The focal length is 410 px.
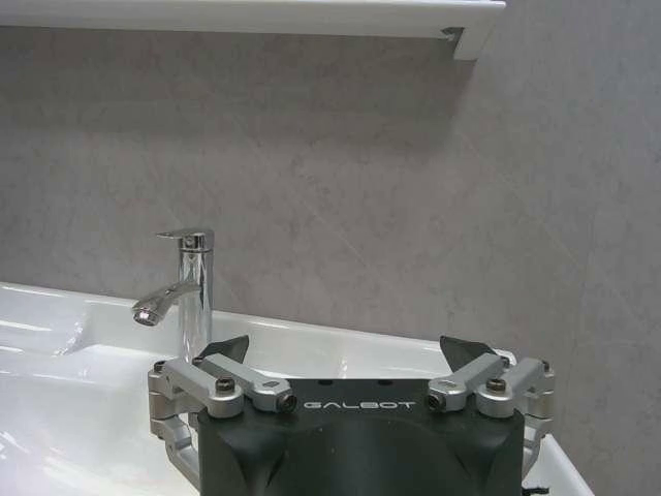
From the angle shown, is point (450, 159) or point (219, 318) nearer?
point (450, 159)

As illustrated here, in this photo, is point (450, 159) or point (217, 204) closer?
point (450, 159)

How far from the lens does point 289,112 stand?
1.756 ft

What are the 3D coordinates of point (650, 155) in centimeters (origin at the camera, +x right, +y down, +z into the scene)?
(39.0, -11.5, 47.3)

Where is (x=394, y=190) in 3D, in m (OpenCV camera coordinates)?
(0.092, -0.080, 0.524)

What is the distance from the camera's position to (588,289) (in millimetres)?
498

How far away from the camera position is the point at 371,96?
516 millimetres

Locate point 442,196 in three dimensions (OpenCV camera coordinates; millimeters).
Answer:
(153, -71, 515)

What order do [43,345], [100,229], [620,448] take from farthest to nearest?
[100,229], [43,345], [620,448]

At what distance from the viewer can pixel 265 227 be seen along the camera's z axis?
21.88 inches

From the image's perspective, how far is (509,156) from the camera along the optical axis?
19.58 inches

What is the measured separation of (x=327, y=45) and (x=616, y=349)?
534mm

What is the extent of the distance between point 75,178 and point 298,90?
1.180ft

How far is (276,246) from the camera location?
0.556 metres

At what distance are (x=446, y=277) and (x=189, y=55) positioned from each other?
462 millimetres

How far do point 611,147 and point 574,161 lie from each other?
0.146 ft

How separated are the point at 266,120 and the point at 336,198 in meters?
0.142

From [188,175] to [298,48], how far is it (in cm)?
22.9

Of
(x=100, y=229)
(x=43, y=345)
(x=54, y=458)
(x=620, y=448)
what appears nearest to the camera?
(x=54, y=458)

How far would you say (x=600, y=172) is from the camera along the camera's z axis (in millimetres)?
483

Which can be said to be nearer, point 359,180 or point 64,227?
point 359,180

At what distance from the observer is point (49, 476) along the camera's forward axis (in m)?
0.448

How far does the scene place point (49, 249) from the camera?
24.19 inches
